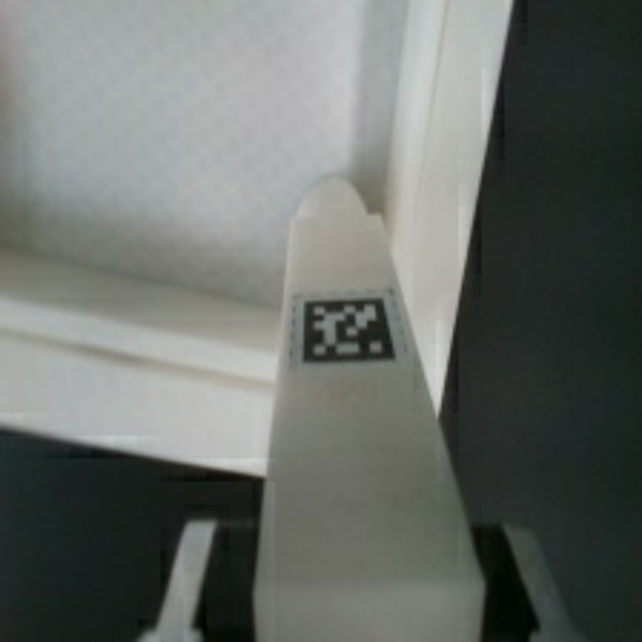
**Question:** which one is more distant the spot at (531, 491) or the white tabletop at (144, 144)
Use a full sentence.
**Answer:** Of the spot at (531, 491) and the white tabletop at (144, 144), the one with the larger depth is the spot at (531, 491).

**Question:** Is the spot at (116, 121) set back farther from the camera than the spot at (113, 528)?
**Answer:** no

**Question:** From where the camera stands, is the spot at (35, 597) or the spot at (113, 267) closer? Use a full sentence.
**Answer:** The nearer to the camera, of the spot at (35, 597) and the spot at (113, 267), is the spot at (113, 267).

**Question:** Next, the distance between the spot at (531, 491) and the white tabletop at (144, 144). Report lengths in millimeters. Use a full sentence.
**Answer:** A straight line from the spot at (531, 491) to the white tabletop at (144, 144) would be 199 mm long.

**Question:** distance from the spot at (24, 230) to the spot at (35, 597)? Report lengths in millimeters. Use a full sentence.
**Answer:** The real-world distance between the spot at (24, 230) and the spot at (35, 597) is approximately 107 mm.

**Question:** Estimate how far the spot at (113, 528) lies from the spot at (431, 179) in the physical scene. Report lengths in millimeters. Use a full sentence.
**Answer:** From the spot at (431, 179) to the spot at (113, 528) it is 172 mm.

